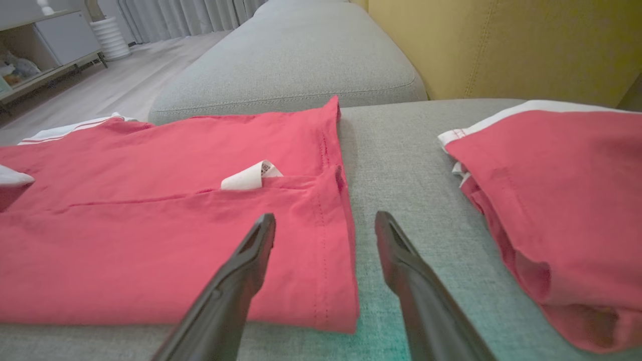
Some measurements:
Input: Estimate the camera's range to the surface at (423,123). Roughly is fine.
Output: about 242 millimeters
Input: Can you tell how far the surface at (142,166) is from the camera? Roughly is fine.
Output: about 212 millimeters
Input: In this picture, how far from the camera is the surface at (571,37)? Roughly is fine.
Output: about 316 millimeters
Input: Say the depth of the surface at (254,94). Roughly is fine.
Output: about 437 millimeters
